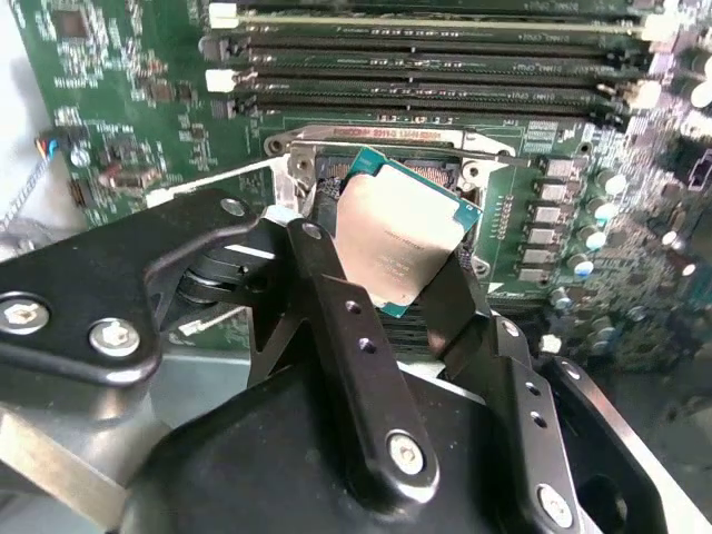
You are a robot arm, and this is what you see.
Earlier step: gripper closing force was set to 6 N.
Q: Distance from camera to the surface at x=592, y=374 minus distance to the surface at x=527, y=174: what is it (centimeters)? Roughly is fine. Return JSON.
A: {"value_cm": 6}
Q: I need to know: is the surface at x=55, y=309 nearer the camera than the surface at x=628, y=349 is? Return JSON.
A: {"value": true}
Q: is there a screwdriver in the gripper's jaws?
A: No, no screwdriver there.
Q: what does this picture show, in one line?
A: A black robotic gripper is holding a processor over the socket of a green motherboard.
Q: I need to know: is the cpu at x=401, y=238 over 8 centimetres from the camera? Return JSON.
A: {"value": true}
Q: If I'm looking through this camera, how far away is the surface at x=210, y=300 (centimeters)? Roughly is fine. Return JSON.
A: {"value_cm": 10}
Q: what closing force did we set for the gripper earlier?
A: The closing force was set to 6 N.
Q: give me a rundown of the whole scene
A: A black gripper with bolted linkages reaches in from the bottom and holds a CPU at an angle over an open socket. The socket sits on a green motherboard, with a row of long dark memory slots above it and capacitors to the right. A pale surface shows at the left edge.
